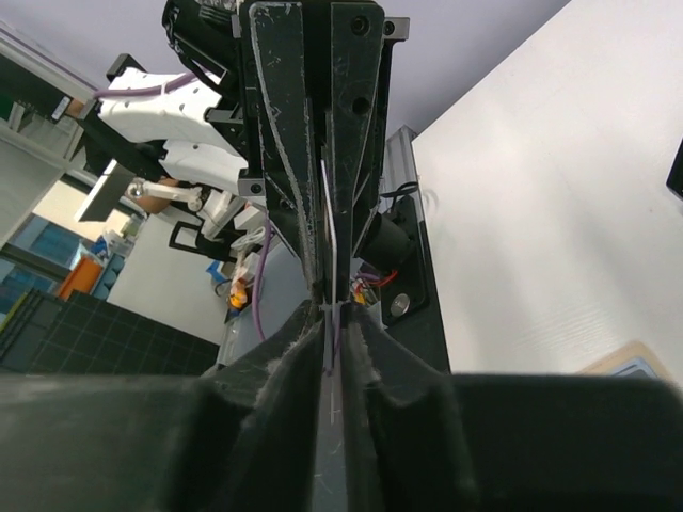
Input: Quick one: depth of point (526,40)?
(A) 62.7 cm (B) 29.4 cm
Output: A
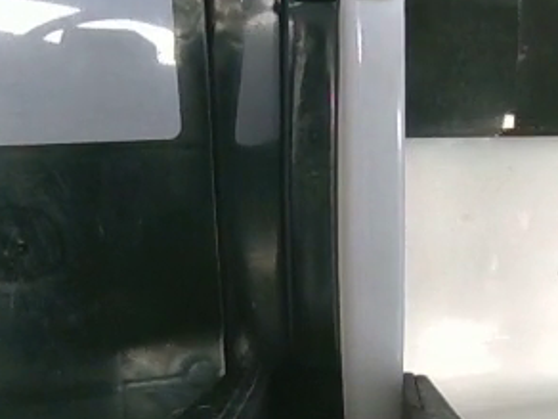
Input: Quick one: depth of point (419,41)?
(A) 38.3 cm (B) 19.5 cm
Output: B
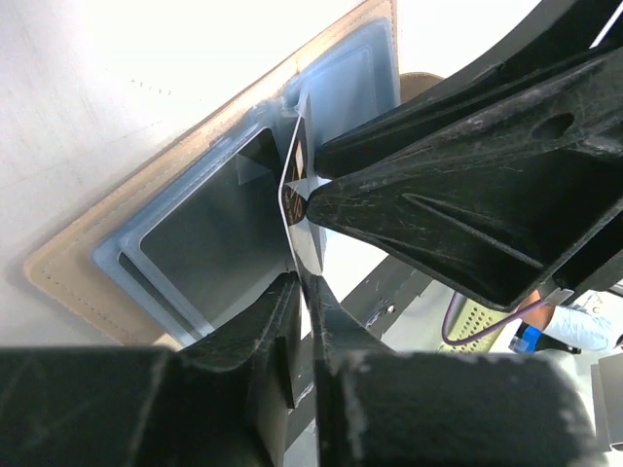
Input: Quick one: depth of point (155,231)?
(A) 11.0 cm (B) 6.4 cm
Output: A
